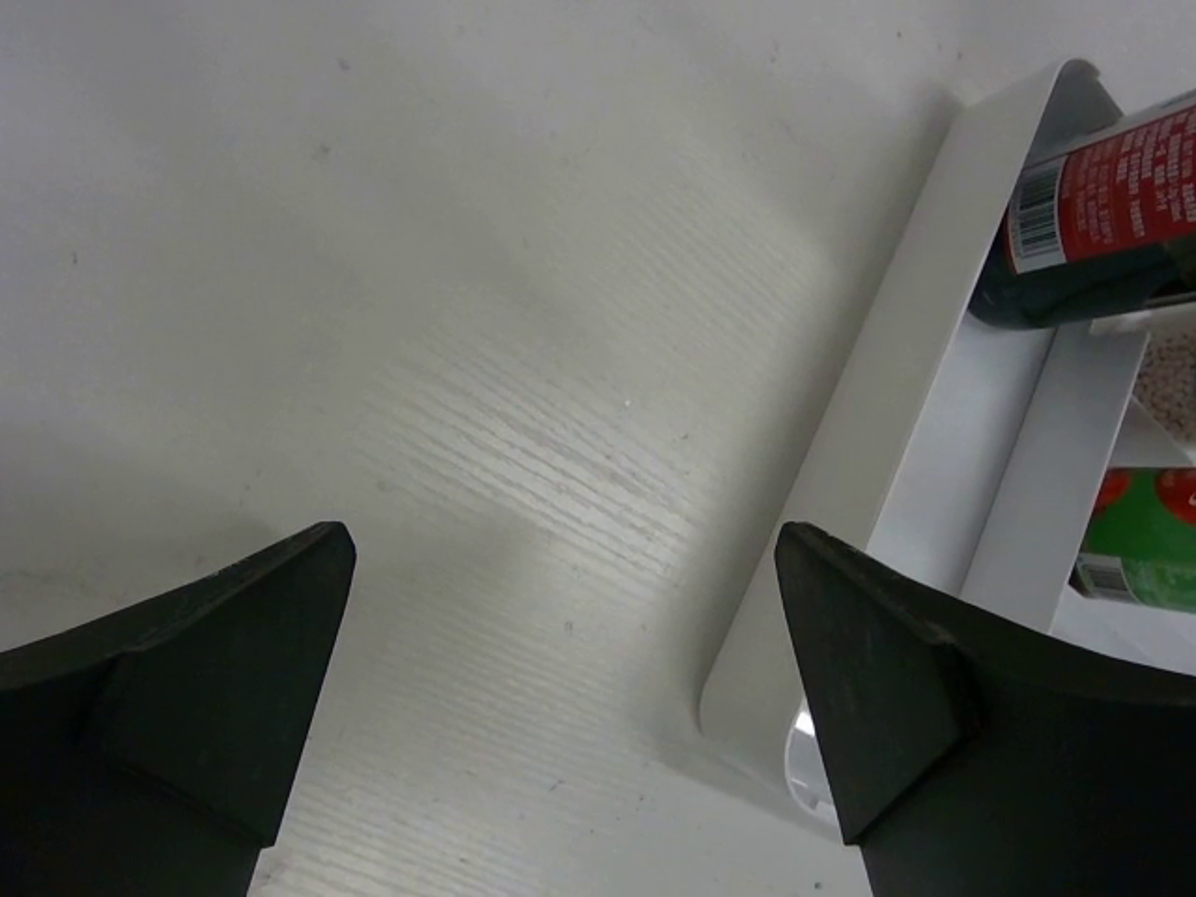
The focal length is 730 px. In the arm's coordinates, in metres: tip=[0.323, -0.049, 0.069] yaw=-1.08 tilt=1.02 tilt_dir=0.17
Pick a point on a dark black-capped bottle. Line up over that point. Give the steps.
Dark black-capped bottle: pixel (1094, 242)
Spot straight below the gripper: (473, 530)
Offset right in the picture ≈ 0.184 m
Offset up in the picture ≈ 0.090 m
Picture right, in the arm's axes = (cos(yaw), sin(yaw)) = (cos(-1.08), sin(-1.08)) = (0.471, -0.882)
Picture up, in the arm's axes = (-sin(yaw), cos(yaw)) = (0.882, 0.471)
Move = offset right · picture right + offset up · picture up = 0.184 · (0.471, -0.882) + 0.090 · (0.882, 0.471) = (0.166, -0.120) m
New position = tip + move = (0.323, -0.049) + (0.166, -0.120) = (0.489, -0.169) m
Length of the move = √(0.166² + (-0.120)²) = 0.205 m
Lined up before moving (within 0.02 m)? 0.205 ≥ 0.02, so no
